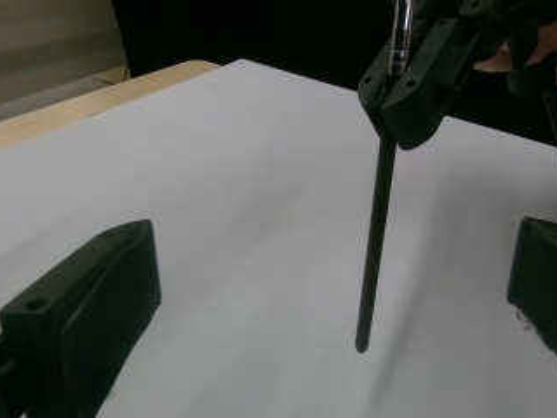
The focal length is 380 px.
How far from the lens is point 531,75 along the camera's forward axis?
0.626 feet

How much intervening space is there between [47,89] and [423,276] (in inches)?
65.47

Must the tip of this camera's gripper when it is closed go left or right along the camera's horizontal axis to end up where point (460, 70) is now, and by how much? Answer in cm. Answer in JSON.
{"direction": "right", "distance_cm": 4.5}

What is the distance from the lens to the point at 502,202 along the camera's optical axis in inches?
13.44

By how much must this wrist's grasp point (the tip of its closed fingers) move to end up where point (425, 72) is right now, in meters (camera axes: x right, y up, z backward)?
(0.032, 0.050, -0.003)

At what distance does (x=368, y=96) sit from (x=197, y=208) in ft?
0.71

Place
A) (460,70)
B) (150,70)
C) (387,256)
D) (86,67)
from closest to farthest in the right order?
(460,70), (387,256), (150,70), (86,67)

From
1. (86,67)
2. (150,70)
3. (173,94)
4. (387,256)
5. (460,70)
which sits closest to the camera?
(460,70)

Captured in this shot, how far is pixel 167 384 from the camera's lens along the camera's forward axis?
0.20 m

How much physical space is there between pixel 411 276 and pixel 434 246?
41 millimetres

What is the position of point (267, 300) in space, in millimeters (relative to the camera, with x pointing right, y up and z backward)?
(-7, -59, -245)

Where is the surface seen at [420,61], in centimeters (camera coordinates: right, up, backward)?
(4.6, 4.8, -12.0)

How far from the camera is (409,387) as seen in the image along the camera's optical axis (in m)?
0.20

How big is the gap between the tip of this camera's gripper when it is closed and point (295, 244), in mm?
175

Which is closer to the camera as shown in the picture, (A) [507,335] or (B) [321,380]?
(B) [321,380]

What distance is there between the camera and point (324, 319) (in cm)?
23.6

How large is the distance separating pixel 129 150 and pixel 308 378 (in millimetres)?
281

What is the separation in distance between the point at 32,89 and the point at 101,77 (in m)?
0.32

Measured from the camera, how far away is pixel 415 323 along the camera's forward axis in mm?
236

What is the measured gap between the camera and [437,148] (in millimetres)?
414

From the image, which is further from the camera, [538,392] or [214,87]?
[214,87]

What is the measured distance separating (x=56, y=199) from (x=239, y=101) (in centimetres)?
25.1

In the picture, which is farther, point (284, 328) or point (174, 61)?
point (174, 61)

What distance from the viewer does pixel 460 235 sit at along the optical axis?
30.3 cm

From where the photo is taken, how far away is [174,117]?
0.44 m

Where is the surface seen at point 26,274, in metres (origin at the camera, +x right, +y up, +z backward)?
(-0.164, -0.043, -0.251)

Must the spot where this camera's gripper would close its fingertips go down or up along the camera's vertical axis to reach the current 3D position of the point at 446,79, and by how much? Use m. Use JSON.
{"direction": "up", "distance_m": 0.049}
